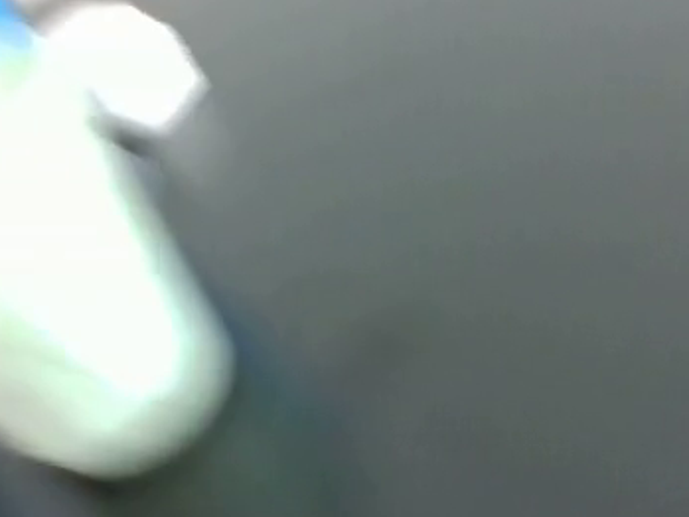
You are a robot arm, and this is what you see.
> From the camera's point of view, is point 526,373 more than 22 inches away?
No.
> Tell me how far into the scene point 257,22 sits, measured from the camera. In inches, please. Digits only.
17.7
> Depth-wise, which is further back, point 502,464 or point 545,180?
point 545,180
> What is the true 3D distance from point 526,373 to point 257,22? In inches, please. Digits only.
9.0
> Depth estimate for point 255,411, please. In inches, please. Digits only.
11.7
